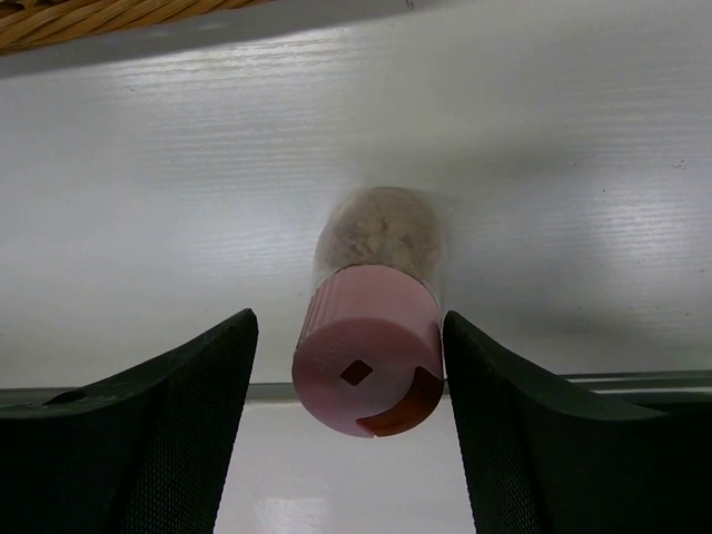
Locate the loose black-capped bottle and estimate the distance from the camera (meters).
Not in frame
Tell me the distance from the viewpoint to the pink cap. Report lengths in meters.
0.126
depth of the spot at (312, 308)
Report lengths in meters.
0.142
